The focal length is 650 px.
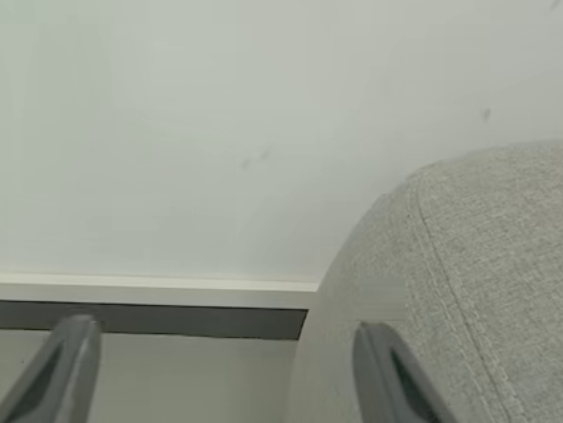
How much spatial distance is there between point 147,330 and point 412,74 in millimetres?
357

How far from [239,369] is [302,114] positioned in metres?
0.260

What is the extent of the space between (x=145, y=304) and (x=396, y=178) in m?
0.275

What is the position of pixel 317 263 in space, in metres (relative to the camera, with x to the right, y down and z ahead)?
(0.033, 0.051, 0.636)

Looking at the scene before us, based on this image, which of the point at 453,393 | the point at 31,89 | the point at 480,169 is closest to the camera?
the point at 453,393

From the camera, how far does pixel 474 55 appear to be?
1.771 feet

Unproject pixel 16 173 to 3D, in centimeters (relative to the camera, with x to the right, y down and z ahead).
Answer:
(-23.9, -3.5, 56.9)

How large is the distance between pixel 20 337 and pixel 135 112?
27.7 cm

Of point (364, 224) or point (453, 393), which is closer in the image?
point (453, 393)

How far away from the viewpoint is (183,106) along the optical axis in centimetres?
54.7

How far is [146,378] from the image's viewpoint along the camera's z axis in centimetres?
61.3

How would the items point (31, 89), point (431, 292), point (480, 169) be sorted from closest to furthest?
1. point (431, 292)
2. point (480, 169)
3. point (31, 89)

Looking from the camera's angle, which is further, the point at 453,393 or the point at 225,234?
the point at 225,234

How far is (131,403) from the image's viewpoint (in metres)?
0.584

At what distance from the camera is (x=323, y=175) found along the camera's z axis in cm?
58.8

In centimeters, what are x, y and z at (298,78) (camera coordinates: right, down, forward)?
(1.1, -10.6, 54.1)

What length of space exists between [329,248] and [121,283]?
20.7 centimetres

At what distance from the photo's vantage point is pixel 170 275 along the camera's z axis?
63.4 cm

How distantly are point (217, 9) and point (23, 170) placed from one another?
223 millimetres

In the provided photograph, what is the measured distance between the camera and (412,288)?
0.251m

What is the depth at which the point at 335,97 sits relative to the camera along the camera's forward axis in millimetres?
551

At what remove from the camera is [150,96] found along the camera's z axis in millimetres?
542
